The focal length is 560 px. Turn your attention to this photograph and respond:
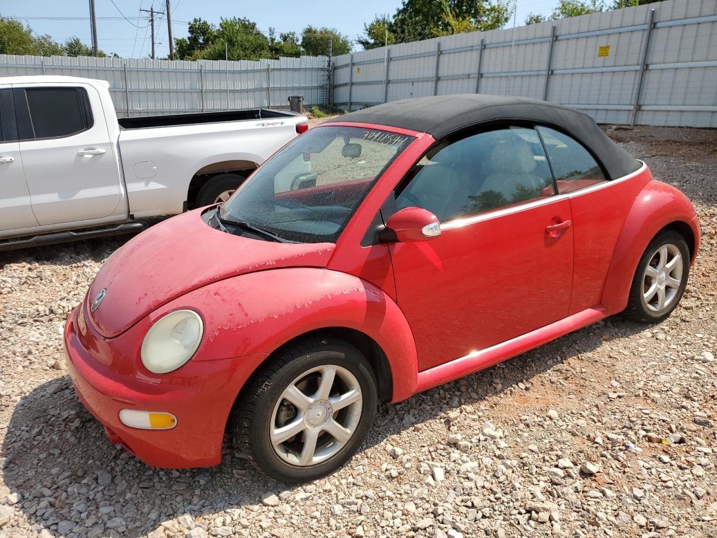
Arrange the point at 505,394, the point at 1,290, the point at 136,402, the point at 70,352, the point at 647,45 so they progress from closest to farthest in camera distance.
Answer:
the point at 136,402 < the point at 70,352 < the point at 505,394 < the point at 1,290 < the point at 647,45

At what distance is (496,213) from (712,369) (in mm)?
1892

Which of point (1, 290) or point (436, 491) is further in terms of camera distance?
point (1, 290)

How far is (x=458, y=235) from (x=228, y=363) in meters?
1.33

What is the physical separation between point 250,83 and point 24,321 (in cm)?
2247

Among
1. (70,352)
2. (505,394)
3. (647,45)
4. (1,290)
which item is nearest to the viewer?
(70,352)

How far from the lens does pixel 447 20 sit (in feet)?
127

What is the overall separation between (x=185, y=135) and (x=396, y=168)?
4.10 meters

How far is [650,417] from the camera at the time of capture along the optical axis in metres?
3.16

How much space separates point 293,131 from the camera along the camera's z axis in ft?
22.3

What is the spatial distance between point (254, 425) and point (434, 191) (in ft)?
4.78

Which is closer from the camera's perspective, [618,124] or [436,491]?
[436,491]

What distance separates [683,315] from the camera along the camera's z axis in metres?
4.29

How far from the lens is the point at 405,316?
281 cm

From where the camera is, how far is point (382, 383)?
2.87m

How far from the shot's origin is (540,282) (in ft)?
10.7

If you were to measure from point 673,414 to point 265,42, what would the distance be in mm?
63378

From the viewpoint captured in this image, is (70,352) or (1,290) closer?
(70,352)

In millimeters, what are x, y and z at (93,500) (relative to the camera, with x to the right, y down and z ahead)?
(-1253, 1096, 2658)

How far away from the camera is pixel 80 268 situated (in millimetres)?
5840

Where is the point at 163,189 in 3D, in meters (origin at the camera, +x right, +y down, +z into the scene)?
(-2.14, -0.87, 6.17)

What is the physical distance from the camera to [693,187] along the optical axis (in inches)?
290

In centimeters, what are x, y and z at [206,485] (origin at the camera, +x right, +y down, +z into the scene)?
(-75, 106, 275)
